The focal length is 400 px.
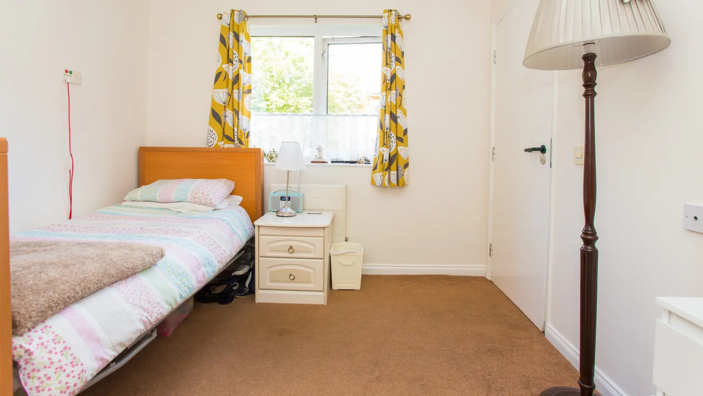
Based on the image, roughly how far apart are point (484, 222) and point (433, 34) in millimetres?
1550

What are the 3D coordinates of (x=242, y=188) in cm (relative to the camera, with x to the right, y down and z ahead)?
(-84, -8, 307)

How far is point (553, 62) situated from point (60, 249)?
2021 millimetres

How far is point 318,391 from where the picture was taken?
5.29 ft

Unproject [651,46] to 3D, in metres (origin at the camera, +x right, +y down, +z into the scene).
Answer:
(1.01, -0.51, 1.34)

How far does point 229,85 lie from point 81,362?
97.8 inches

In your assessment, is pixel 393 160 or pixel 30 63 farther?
pixel 393 160

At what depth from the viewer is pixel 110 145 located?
9.11ft

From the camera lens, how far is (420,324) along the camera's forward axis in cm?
228

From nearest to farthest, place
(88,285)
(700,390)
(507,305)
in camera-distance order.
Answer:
(700,390) → (88,285) → (507,305)

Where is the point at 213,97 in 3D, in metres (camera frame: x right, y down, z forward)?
(-1.08, -0.78, 3.13)

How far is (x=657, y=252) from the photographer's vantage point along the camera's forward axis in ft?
4.48

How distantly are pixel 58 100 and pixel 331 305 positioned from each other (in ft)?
6.56

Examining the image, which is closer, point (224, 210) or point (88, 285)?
point (88, 285)

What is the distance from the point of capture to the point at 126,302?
124 cm

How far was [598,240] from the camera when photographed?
1.68m

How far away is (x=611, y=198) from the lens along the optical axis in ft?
5.30

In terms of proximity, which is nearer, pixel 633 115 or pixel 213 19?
pixel 633 115

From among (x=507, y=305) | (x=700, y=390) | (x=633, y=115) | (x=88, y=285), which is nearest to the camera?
(x=700, y=390)

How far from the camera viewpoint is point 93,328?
3.54 ft

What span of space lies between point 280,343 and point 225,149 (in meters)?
1.63

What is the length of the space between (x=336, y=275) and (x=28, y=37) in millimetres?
2229

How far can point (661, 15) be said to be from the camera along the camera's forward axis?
4.49 ft
